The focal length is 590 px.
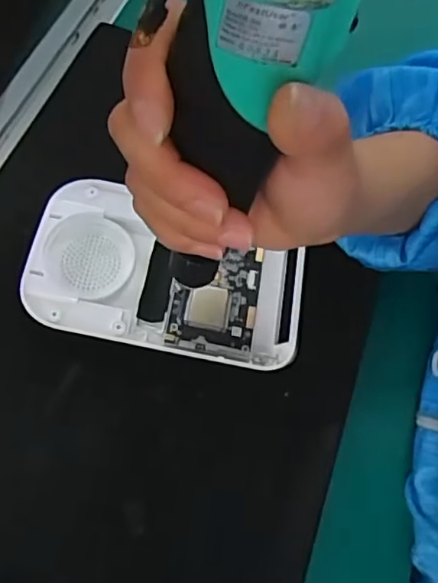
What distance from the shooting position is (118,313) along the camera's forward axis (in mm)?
329

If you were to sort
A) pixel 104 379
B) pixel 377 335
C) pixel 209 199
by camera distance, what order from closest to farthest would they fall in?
pixel 209 199
pixel 104 379
pixel 377 335

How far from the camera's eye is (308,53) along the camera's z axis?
0.152m

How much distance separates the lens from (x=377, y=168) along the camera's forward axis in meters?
0.272

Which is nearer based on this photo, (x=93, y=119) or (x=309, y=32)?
(x=309, y=32)

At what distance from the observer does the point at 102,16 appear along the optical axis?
17.55 inches

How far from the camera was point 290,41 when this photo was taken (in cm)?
14.7

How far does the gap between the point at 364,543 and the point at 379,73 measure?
247 millimetres

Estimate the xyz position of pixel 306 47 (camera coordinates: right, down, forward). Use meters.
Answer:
(0.023, -0.064, 0.150)

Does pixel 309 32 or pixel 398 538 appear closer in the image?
pixel 309 32

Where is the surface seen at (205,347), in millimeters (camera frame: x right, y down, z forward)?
(-8, 30, 326)

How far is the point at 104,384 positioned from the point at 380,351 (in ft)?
0.528

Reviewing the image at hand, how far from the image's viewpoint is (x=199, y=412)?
0.327 m

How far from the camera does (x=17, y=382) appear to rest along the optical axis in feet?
1.016

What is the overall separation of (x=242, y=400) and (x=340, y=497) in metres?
0.073

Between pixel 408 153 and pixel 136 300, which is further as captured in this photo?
pixel 136 300

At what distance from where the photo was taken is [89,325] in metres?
0.323

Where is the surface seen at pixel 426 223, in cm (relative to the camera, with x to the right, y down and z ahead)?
(10.0, -3.3, 29.0)

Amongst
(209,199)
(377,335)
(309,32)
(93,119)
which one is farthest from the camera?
(93,119)

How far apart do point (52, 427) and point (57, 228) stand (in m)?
0.111

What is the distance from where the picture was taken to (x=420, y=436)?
1.039ft

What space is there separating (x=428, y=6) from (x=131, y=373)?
0.748 m

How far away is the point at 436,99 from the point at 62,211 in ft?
0.703
